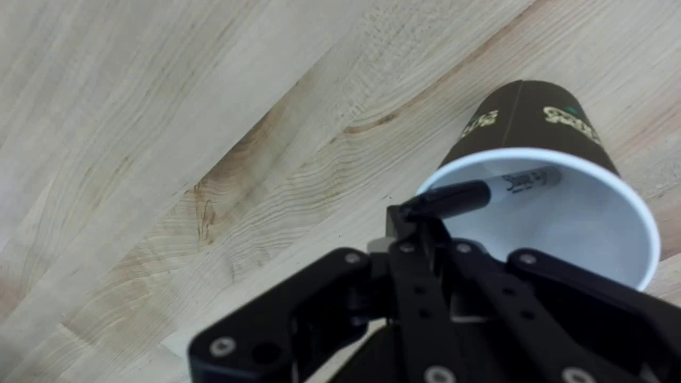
Along the camera's viewing axis, the spot at pixel x=294, y=115 is 0.259 meters out.
In camera coordinates, the spot at pixel x=150, y=97 has a depth of 0.270 meters.
Between the spot at pixel x=420, y=155 and the spot at pixel x=480, y=256, the nearer to the camera turns out to be the spot at pixel x=480, y=256.
